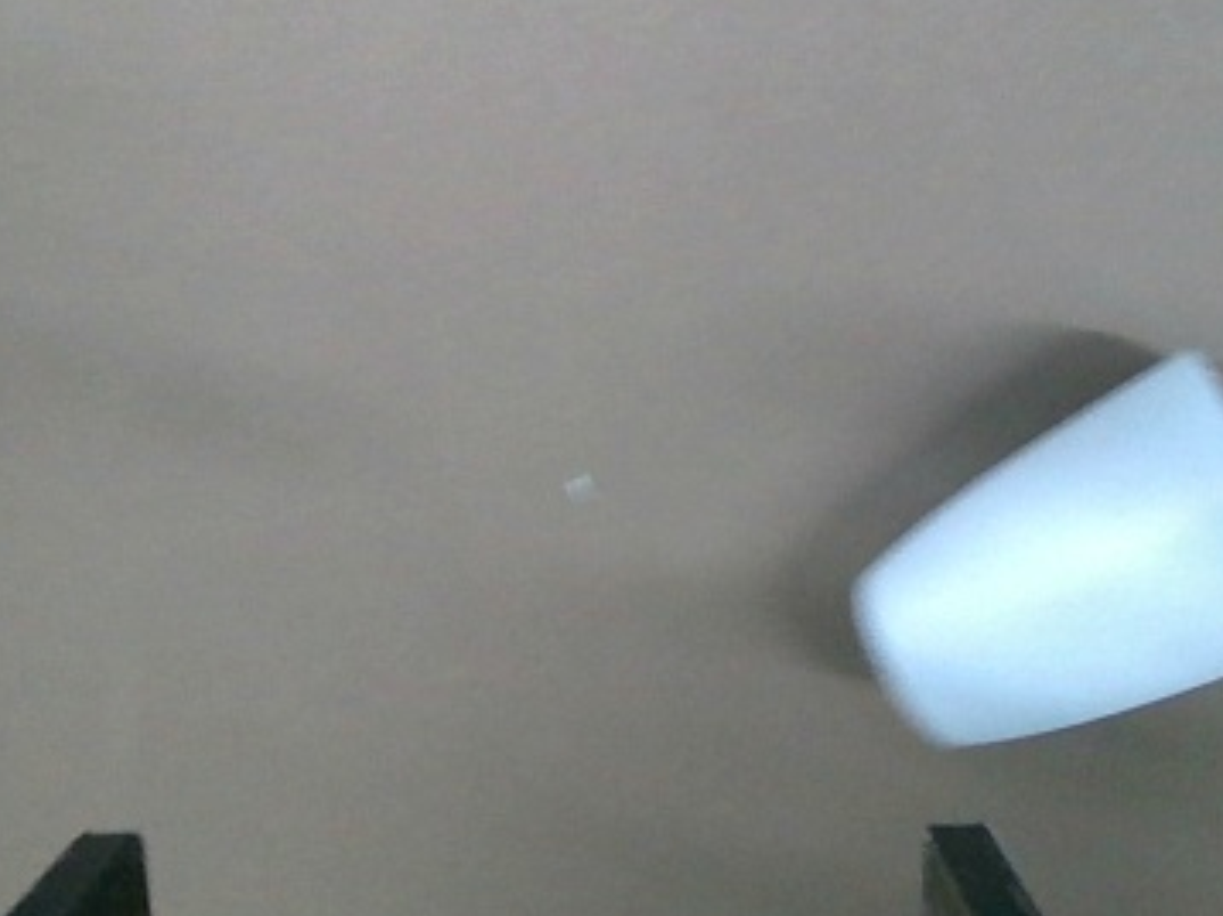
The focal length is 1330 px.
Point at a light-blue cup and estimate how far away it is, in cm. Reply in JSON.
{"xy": [1129, 562], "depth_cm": 31.4}
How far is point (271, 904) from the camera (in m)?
0.455
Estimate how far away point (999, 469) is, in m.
0.363
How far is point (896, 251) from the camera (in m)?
0.364
